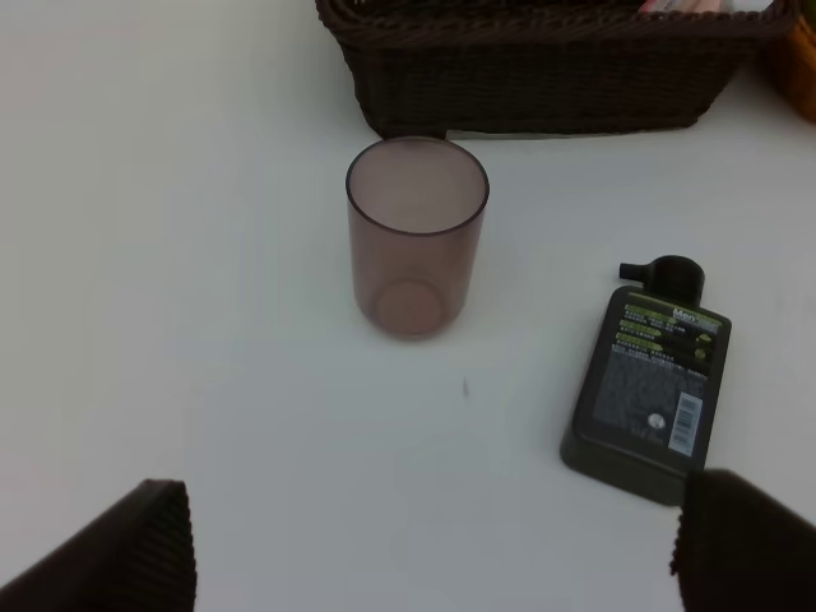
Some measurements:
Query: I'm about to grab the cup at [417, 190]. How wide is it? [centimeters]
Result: 6.2
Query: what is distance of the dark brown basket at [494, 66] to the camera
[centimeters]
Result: 47.1
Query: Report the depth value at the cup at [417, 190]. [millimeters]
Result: 414
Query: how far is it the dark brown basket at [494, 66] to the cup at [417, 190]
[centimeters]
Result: 11.1
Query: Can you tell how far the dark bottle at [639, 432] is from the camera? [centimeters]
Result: 37.1
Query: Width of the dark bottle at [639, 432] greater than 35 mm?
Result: yes
